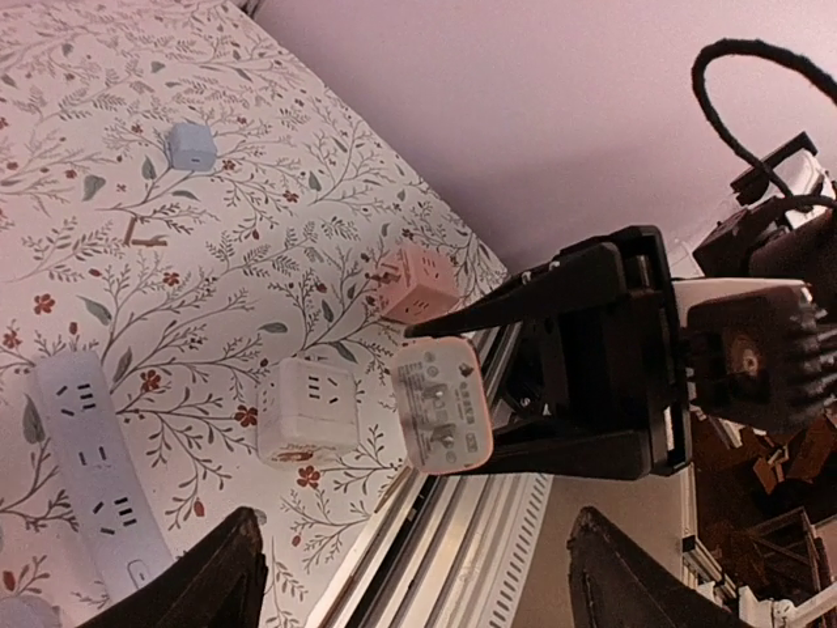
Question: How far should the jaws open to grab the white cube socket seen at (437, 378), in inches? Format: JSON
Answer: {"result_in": 1.0}

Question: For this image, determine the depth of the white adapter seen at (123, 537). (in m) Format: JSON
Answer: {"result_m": 0.180}

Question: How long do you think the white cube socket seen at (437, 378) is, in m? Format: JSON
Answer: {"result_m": 0.042}

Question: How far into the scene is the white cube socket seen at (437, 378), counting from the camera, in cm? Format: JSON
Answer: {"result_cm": 13.3}

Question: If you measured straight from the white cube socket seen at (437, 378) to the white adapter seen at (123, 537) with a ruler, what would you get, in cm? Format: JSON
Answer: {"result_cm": 19.6}

